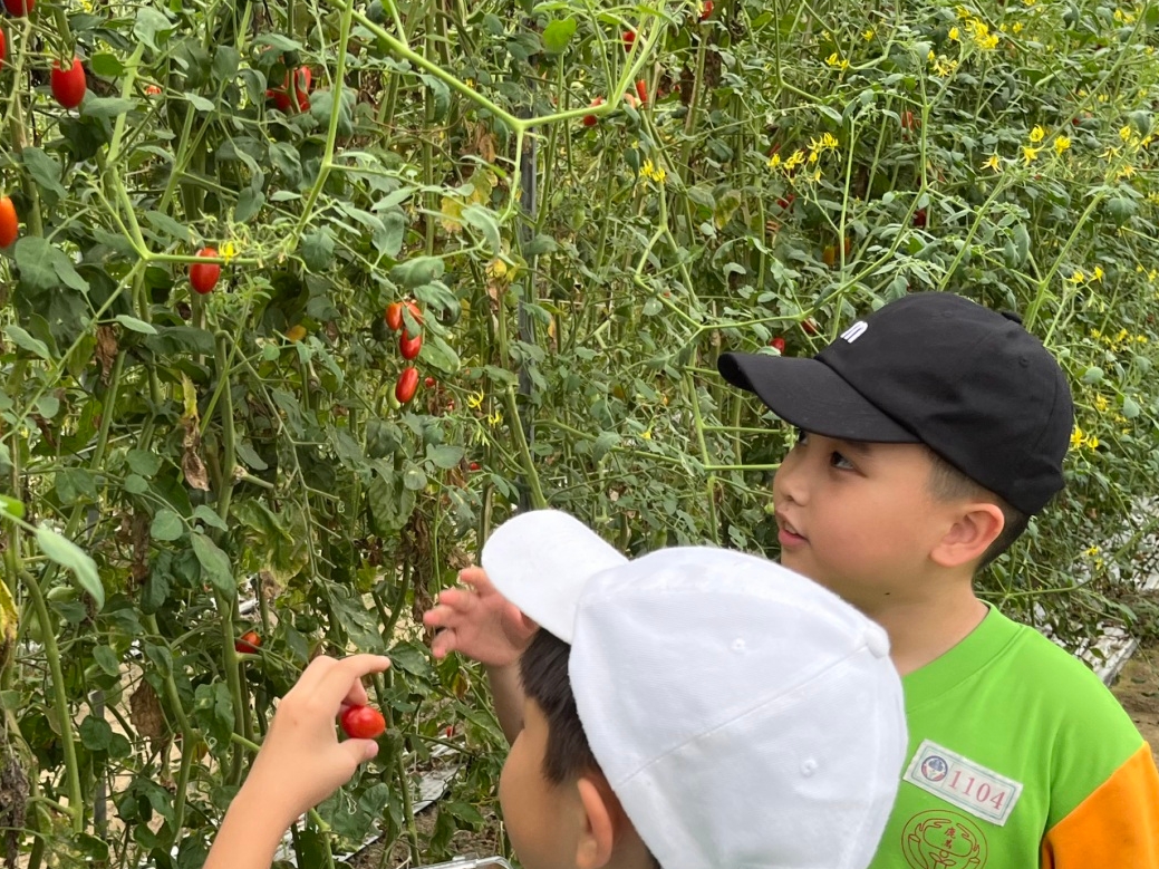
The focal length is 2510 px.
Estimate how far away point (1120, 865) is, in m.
1.57
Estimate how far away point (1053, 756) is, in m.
1.59
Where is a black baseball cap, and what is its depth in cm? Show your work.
Position in the image: (931, 393)
Edges: (731, 351), (1069, 421)
Apparent size = √((1069 - 731)² + (421 - 351)²) = 345 px
Real size ≈ 22.0 cm
Depth = focal length · real size / apparent size = 2510 · 22.0 / 345 = 160.1 cm
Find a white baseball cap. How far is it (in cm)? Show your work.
Position in the image: (717, 704)
Edges: (525, 512), (868, 863)
Apparent size = √((868 - 525)² + (863 - 512)²) = 491 px
Real size ≈ 23.9 cm
Depth = focal length · real size / apparent size = 2510 · 23.9 / 491 = 122.2 cm
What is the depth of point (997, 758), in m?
1.59
